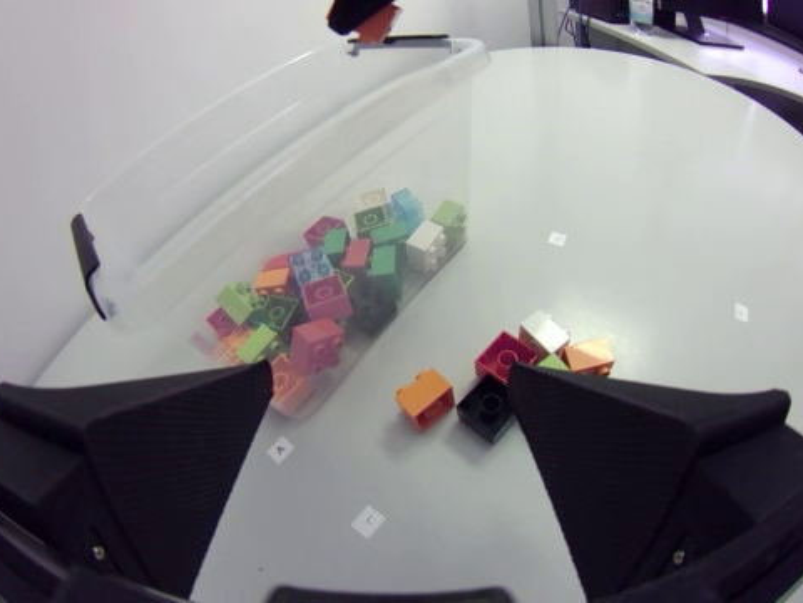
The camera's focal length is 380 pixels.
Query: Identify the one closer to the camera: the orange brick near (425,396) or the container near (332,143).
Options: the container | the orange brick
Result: the container
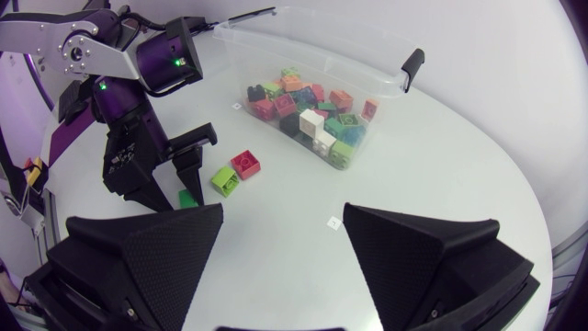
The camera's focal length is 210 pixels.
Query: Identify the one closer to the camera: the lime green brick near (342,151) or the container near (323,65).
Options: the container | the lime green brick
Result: the container
